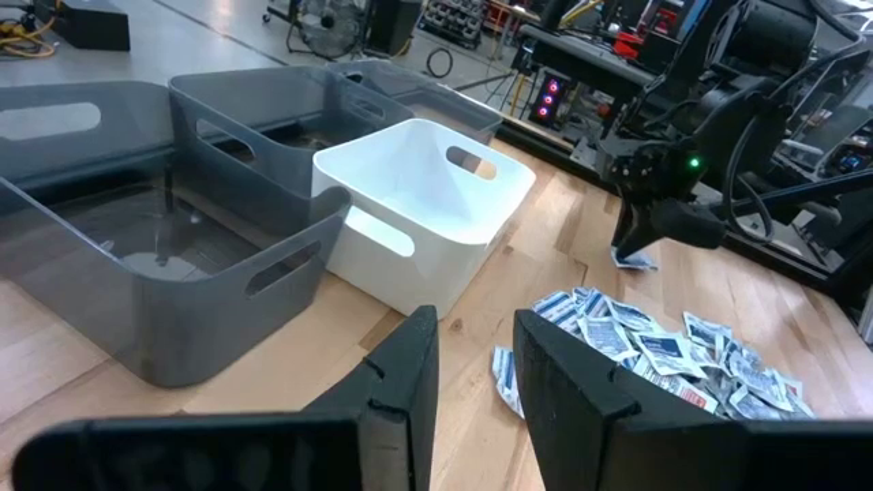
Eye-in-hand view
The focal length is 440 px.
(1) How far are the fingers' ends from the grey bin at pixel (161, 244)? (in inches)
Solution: Around 13 inches to the grey bin at pixel (161, 244).
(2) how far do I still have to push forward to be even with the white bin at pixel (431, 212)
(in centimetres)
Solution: 37 centimetres ahead.
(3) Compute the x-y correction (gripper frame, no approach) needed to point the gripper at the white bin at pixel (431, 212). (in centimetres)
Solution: The alignment correction needed for the white bin at pixel (431, 212) in the gripper's frame is 2 centimetres to the left and 7 centimetres down.
